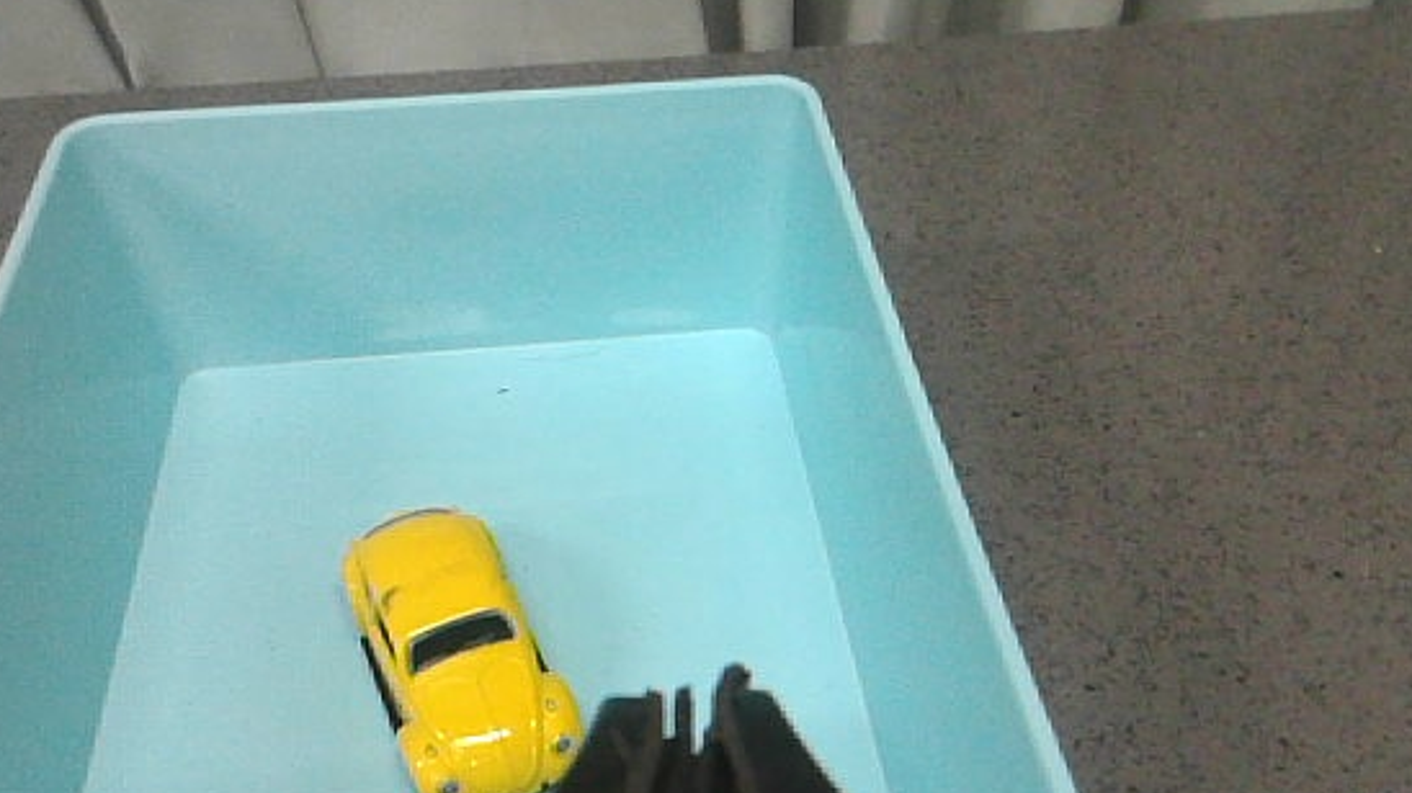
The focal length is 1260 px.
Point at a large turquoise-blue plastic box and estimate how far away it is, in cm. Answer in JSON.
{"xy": [588, 320], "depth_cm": 47.1}
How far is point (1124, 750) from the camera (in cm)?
35.9
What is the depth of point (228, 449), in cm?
43.8
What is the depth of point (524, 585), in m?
0.398
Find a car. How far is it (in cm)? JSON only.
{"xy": [485, 719], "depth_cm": 33.0}
